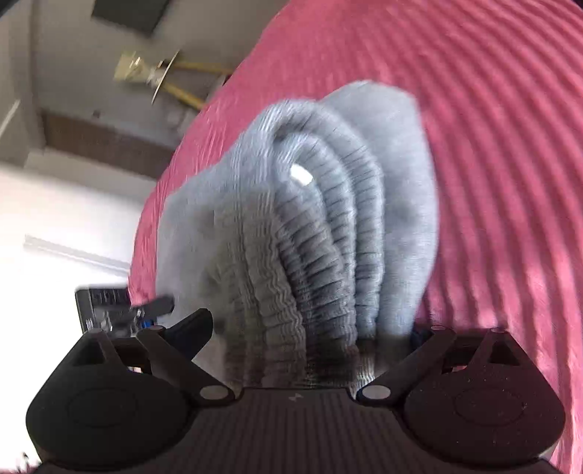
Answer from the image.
Input: Report the point-to-point distance between the spot at (186,98) and the surface at (516,126).
Output: 195.9 centimetres.
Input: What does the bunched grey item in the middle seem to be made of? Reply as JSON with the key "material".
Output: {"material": "fabric"}
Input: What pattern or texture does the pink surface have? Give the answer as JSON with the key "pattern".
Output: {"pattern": "ridged stripes"}
Input: camera to the surface at (516,126) distance pls
Output: 8.1 centimetres.
Input: How much more remote from the camera is the spot at (186,98) than the pink bedspread at (495,164)?
Output: 152.8 centimetres.
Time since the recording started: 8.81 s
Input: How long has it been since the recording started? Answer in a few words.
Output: 8.81 s
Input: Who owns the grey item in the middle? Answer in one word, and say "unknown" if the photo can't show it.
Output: Unknown
